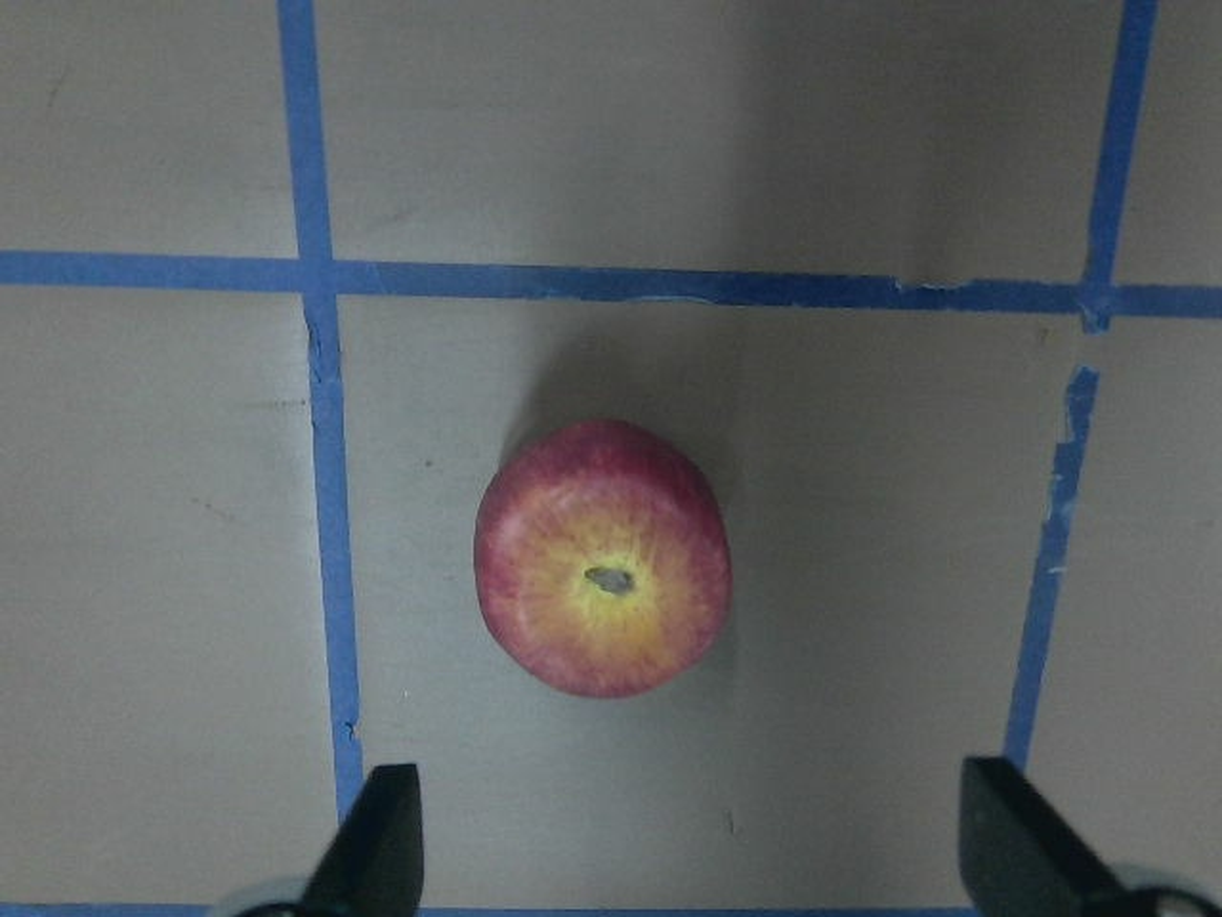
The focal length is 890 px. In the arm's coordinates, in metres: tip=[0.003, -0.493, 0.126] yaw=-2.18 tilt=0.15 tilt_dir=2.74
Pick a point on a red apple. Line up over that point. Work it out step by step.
Red apple: at (600, 533)
Going straight down, the gripper lands at: (655, 605)
Error right in the picture ≈ -0.014 m
Error up in the picture ≈ 0.021 m
Picture right, in the arm's axes = (cos(yaw), sin(yaw)) = (cos(-2.18), sin(-2.18)) = (-0.572, -0.820)
Picture up, in the arm's axes = (-sin(yaw), cos(yaw)) = (0.820, -0.572)
Move = error right × picture right + error up × picture up = -0.014 × (-0.572, -0.820) + 0.021 × (0.820, -0.572) = (0.025, -0.001) m
Goal = tip + move = (0.003, -0.493) + (0.025, -0.001) = (0.028, -0.494) m
Distance to move = √(0.025² + (-0.001)²) = 0.025 m
Lined up before moving (within 0.02 m)? 0.025 ≥ 0.02, so no
